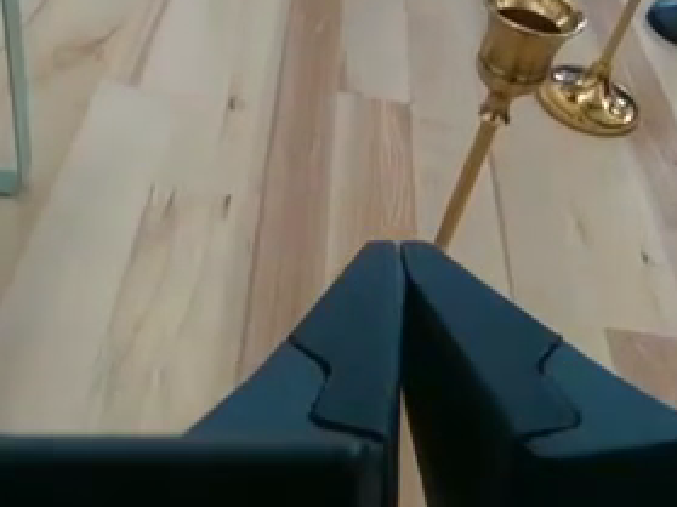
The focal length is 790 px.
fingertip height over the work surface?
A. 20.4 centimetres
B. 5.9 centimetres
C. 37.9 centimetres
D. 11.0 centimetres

A

